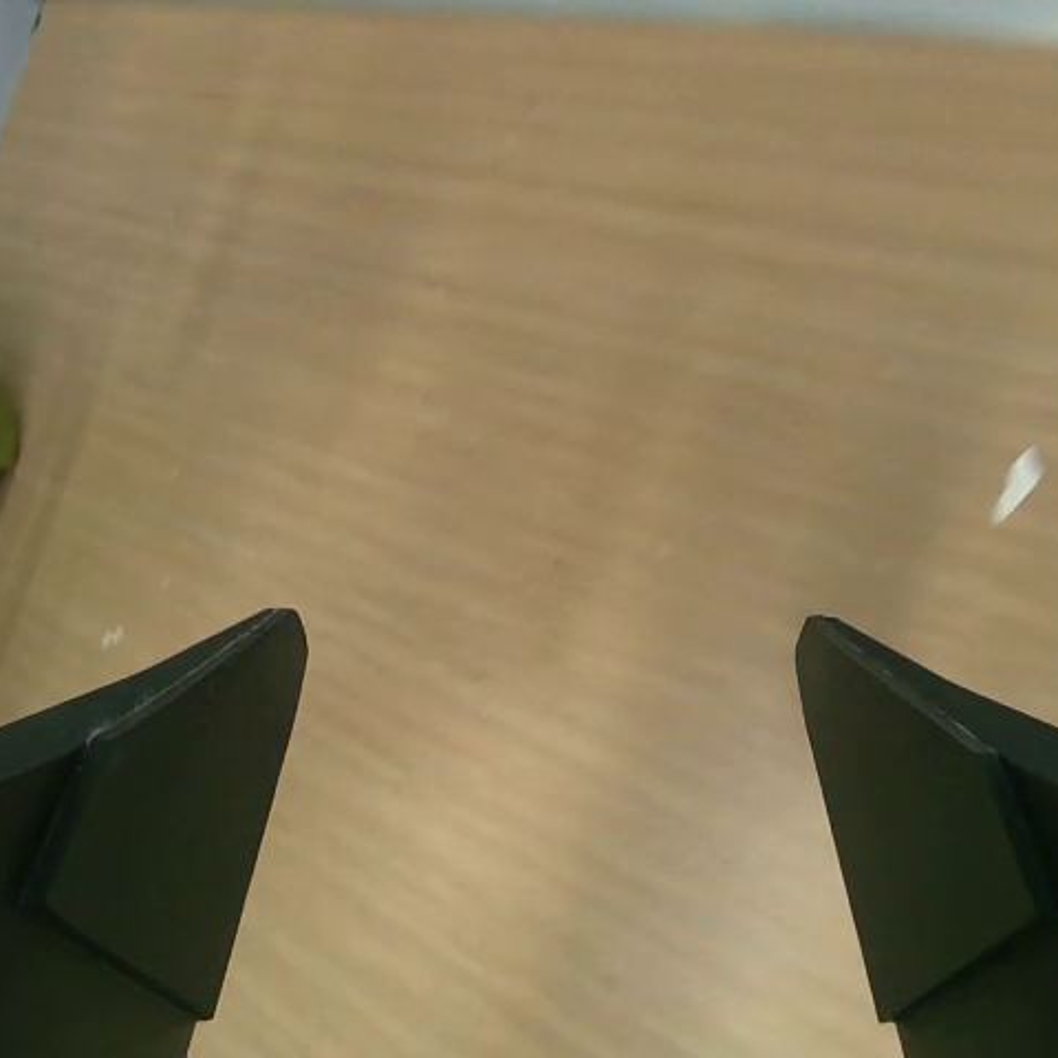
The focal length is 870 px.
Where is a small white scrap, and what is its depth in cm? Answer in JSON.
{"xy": [1026, 472], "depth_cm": 34.5}
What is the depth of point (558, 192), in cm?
46.1
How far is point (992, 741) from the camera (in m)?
0.089
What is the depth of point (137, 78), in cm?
63.7
